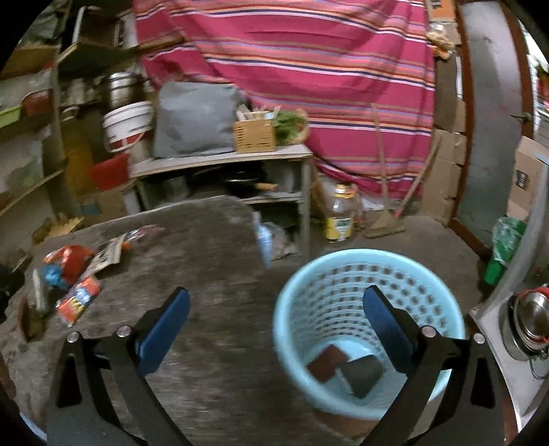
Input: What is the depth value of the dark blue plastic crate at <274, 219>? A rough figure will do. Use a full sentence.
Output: No dark blue plastic crate in view, so I can't say.
Input: Find a striped red cloth and give the pixel.
Output: <308, 68>
Input: Along the viewing direction, how far away is the wooden box at <254, 135>? A rough figure will do. Tell me briefly.
Output: The depth is 30 inches.
Input: Out of the spot at <315, 159> and the spot at <249, 117>, which is closer in? Tell me briefly.
Output: The spot at <249, 117> sits closer.
Input: What is the distance between the spot at <212, 284> and the spot at <182, 216>, measured point to point? A rough figure will do. Tell me briefly.
Output: That's roughly 10 inches.
